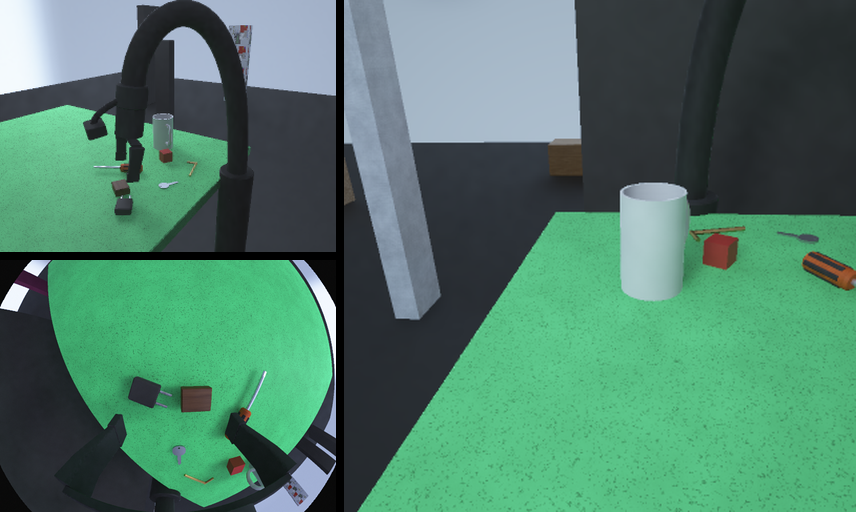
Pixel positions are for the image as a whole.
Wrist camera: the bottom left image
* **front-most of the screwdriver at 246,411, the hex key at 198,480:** screwdriver
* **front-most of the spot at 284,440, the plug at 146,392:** plug at 146,392
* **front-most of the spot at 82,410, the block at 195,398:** block at 195,398
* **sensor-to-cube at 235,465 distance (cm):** 18
